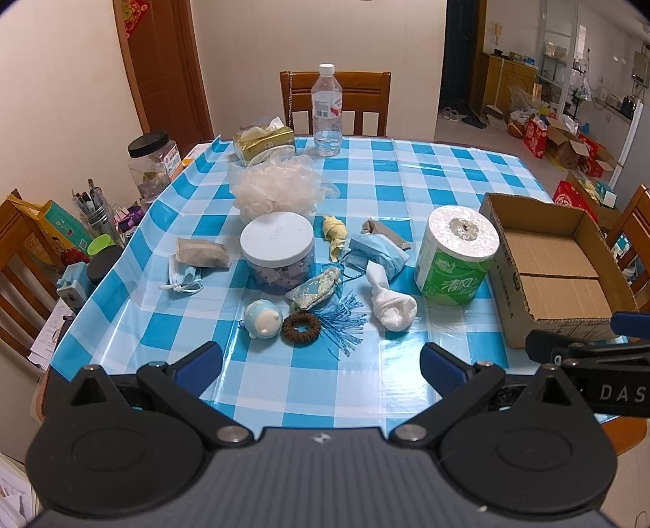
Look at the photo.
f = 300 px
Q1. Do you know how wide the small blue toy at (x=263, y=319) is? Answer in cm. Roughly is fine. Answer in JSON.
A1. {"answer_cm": 5}

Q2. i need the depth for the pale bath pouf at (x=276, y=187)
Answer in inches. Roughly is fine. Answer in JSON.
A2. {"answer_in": 16}

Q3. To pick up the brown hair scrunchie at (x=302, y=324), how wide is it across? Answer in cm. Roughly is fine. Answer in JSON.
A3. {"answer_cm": 5}

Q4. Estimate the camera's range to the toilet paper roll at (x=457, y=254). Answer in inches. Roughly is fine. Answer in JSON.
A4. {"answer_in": 13}

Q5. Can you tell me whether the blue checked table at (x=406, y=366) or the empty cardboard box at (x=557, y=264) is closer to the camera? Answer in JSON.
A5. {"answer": "blue checked table"}

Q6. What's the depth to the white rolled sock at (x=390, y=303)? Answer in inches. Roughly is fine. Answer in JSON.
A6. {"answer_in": 14}

